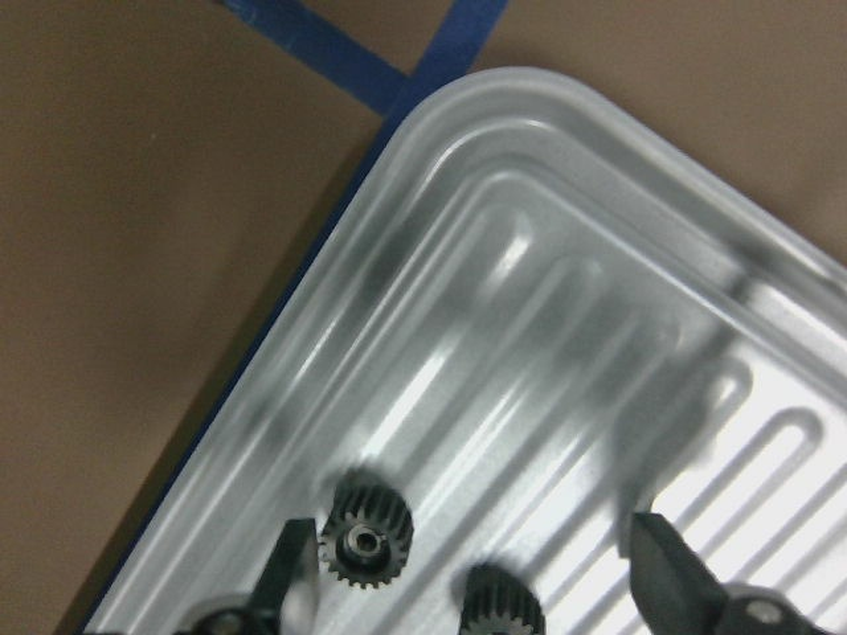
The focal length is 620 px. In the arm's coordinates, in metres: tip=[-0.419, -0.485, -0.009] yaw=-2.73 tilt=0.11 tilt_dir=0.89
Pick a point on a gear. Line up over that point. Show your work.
Gear: at (500, 607)
Going straight down, the gripper lands at: (471, 539)
Offset right in the image ~ 0.008 m
Offset up in the image ~ -0.009 m
Image right, in the arm's axes = (cos(yaw), sin(yaw)) = (cos(-2.73), sin(-2.73)) = (-0.916, -0.400)
Image up, in the arm's axes = (-sin(yaw), cos(yaw)) = (0.400, -0.916)
Move = offset right * image right + offset up * image up = 0.008 * (-0.916, -0.400) + (-0.009) * (0.400, -0.916) = (-0.011, 0.005) m
Goal = tip + move = (-0.419, -0.485) + (-0.011, 0.005) = (-0.430, -0.480) m
Distance to move = sqrt((-0.011)**2 + 0.005**2) = 0.012 m
Lined up already (within 0.02 m)? 0.012 < 0.02, so yes
